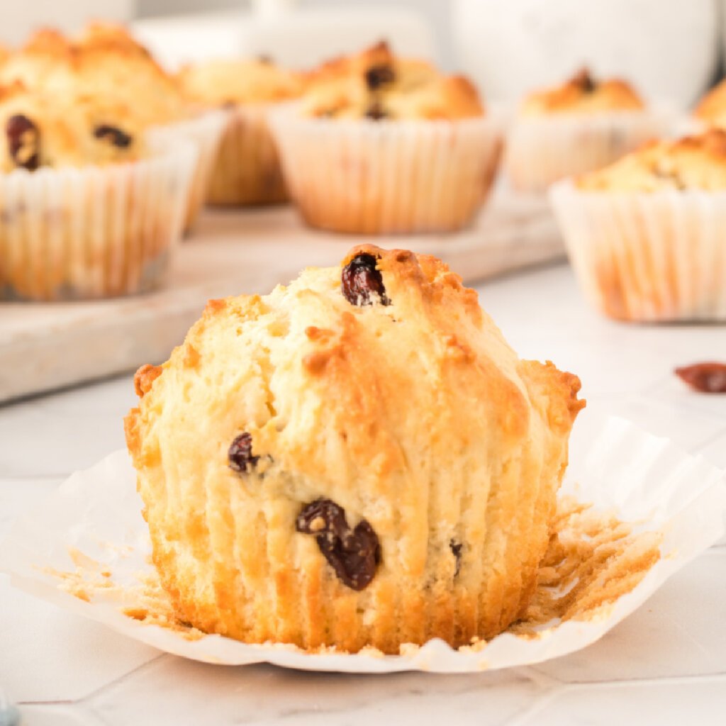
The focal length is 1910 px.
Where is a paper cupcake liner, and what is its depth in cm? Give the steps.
Location: (388, 171)
Endpoints: (283, 169), (494, 174)
Apparent size = √((494 − 283)² + (174 − 169)²) = 211 px
Physical size ≈ 6.6 cm
Distance = focal length × physical size ÷ apparent size = 1910 × 6.6 ÷ 211 = 59.7 cm
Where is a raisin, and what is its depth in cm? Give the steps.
Location: (342, 542)
Endpoints: (308, 504), (372, 578)
Apparent size = √((372 − 308)² + (578 − 504)²) = 98 px
Physical size ≈ 1.5 cm
Distance = focal length × physical size ÷ apparent size = 1910 × 1.5 ÷ 98 = 29.2 cm
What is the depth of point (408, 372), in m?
0.286
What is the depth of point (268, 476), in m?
0.282
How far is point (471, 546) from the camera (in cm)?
28.8
